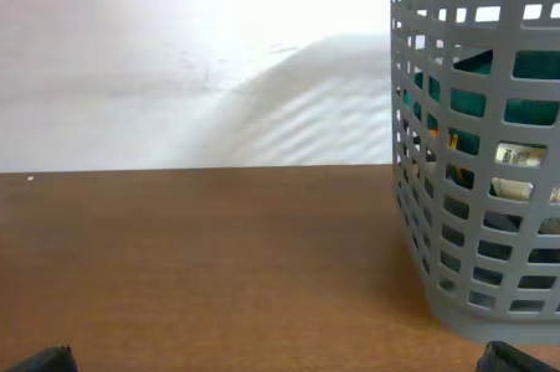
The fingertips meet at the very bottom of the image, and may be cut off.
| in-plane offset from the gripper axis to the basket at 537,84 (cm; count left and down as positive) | -11.9, -4.9 |
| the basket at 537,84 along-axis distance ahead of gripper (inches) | 5.0 |
